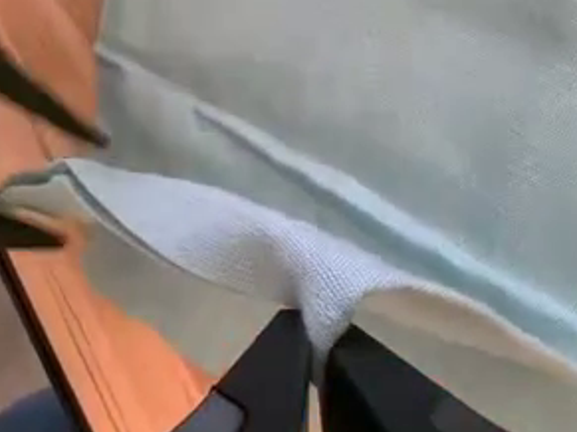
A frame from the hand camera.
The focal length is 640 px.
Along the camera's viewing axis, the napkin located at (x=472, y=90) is 0.175 m out.
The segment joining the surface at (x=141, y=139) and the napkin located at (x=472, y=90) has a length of 0.142 m.
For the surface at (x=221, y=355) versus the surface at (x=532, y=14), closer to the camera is the surface at (x=532, y=14).
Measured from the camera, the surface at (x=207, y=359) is 0.262 m away.
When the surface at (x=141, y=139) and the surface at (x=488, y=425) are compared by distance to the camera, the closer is the surface at (x=488, y=425).
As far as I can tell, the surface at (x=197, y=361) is 0.266 m from the camera.
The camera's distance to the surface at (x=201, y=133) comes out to 0.241 m.
